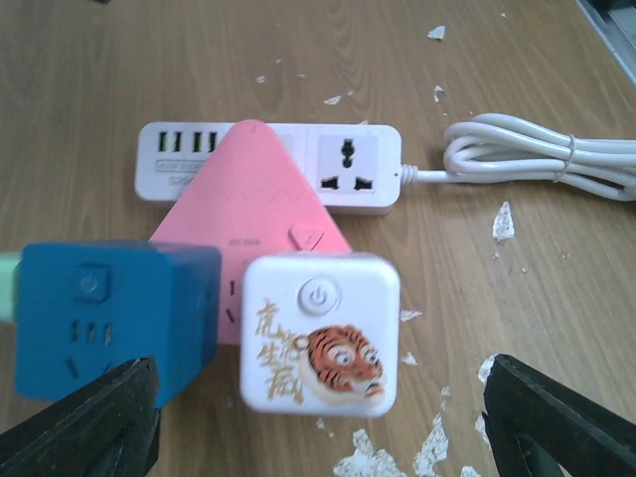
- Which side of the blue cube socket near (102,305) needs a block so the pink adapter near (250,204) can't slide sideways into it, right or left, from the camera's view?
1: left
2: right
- 2
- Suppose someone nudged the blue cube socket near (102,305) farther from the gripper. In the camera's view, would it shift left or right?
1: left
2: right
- 1
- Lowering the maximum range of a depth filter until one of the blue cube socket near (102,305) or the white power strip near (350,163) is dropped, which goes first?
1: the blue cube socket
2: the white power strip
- 2
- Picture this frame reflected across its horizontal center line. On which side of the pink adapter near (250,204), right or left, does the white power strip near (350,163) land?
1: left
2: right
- 2
